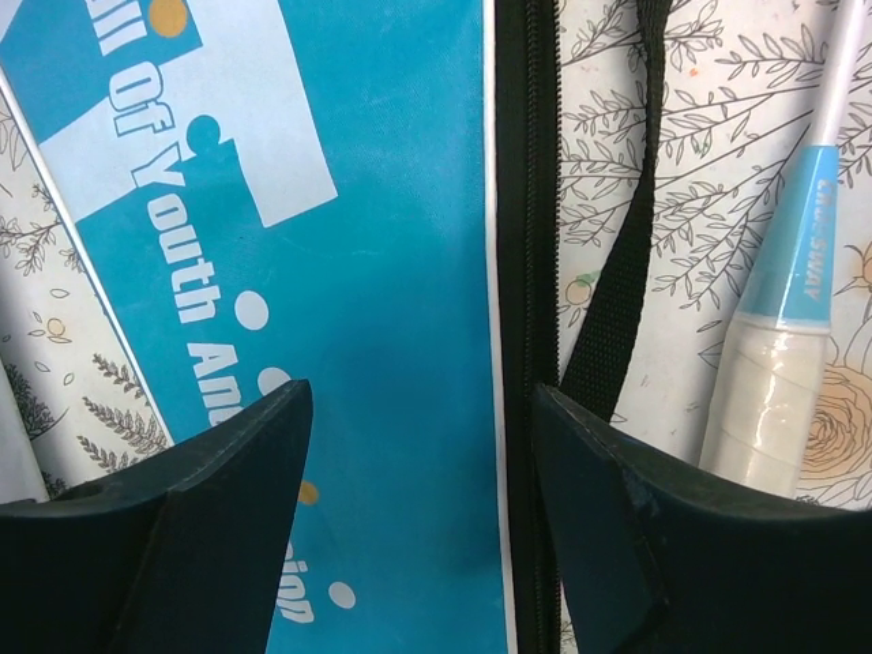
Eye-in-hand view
If you push the bag at 294,187 toward the centre of the photo, on which side of it are you, right or left? Answer: left
If you cut the picture in two and binned the half with the part of the bag at 294,187, which half, left or right, did you bin? Answer: left
